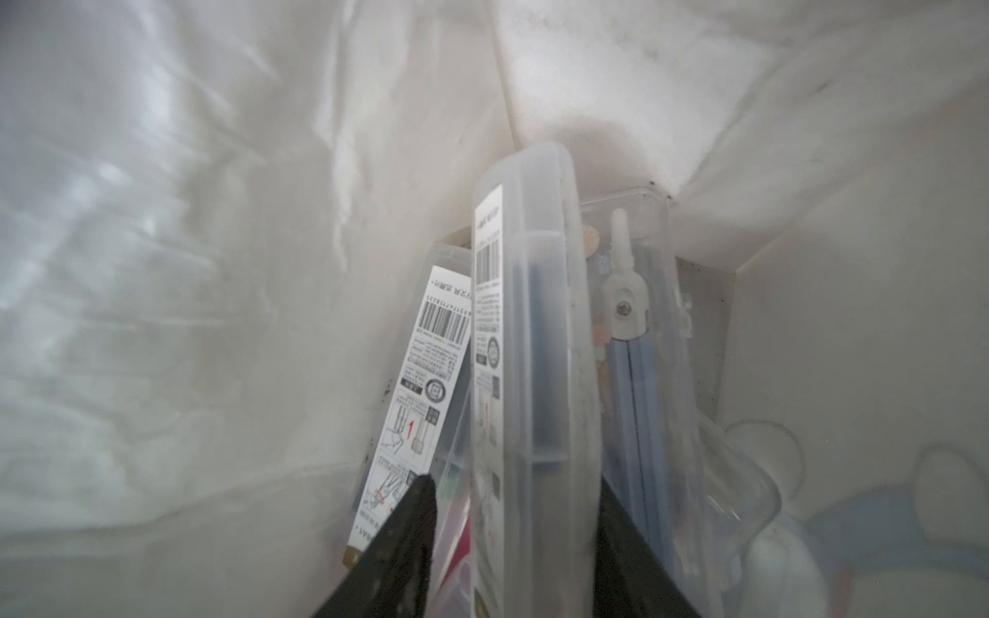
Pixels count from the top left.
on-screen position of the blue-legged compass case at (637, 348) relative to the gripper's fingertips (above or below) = Above.
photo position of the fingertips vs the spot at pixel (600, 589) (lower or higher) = Higher.
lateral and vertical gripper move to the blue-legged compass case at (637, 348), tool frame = 3.7 centimeters to the right and 3.3 centimeters up.
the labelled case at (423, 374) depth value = 11.9 centimeters.
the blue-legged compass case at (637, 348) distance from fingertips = 5.3 centimeters.
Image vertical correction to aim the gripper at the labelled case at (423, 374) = Up.
